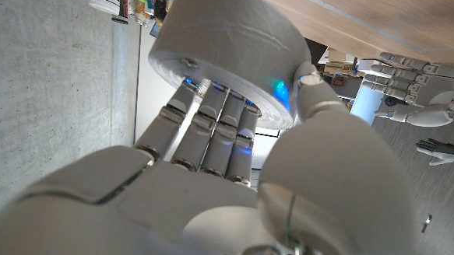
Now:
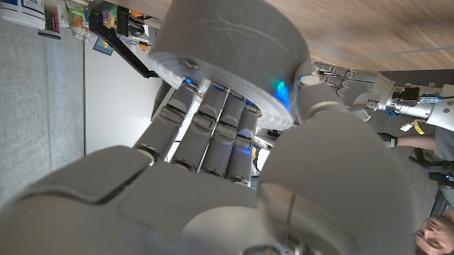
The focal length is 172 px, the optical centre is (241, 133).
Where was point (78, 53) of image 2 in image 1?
[136, 37]
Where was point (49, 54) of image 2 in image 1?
[115, 38]
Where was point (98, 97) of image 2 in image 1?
[149, 79]
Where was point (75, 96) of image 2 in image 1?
[131, 77]
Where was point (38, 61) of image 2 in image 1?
[108, 44]
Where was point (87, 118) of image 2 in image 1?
[139, 97]
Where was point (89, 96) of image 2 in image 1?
[141, 77]
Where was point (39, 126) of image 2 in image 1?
[105, 100]
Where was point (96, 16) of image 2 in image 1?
[160, 3]
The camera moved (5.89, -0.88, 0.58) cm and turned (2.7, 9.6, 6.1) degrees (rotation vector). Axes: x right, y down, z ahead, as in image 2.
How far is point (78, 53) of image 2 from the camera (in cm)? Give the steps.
Match in image 1: (136, 37)
Lens distortion: small, but non-square pixels can throw off triangulation
Estimated depth ≈ 168.9 cm
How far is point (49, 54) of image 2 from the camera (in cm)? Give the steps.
Match in image 1: (115, 38)
Lens distortion: small, but non-square pixels can throw off triangulation
Estimated depth ≈ 121.2 cm
